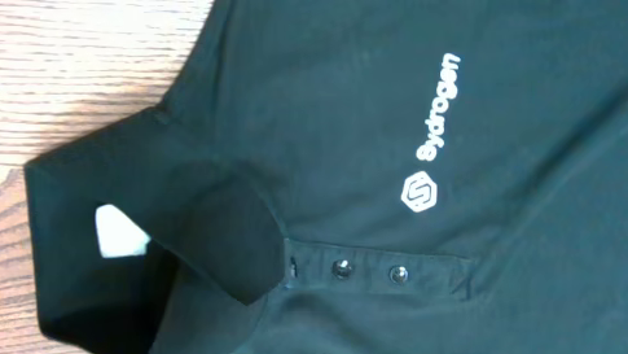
- Width of the logo at (420, 195) please. In centimetres, please. Just the number.
= 2.3
- Based on this photo, what's the distance between the logo at (420, 195) and the fabric at (457, 140)? In centimetres, please. Just the number.
= 4.1
